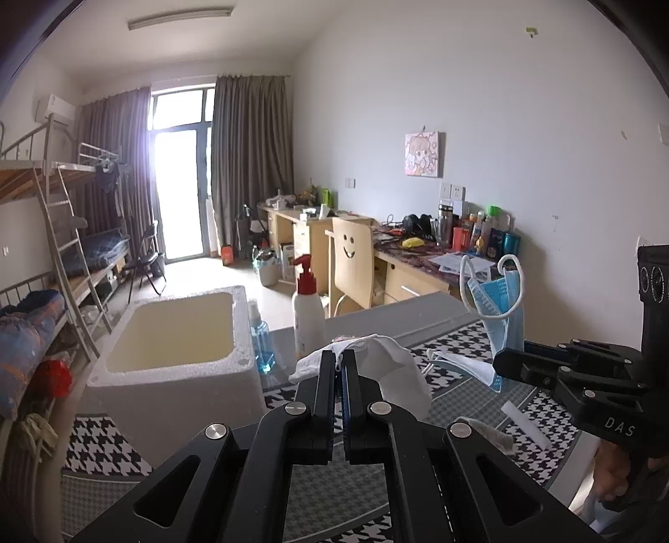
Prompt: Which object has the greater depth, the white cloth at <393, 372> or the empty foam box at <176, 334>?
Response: The empty foam box

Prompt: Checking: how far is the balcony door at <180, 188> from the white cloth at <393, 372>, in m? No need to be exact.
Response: About 3.89 metres

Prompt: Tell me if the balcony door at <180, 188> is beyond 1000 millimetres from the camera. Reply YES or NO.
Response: YES

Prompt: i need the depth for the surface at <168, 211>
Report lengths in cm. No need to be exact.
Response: About 297 centimetres

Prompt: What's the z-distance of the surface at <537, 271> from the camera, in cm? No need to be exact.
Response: About 93 centimetres

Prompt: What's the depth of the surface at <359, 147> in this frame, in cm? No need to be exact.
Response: About 196 centimetres

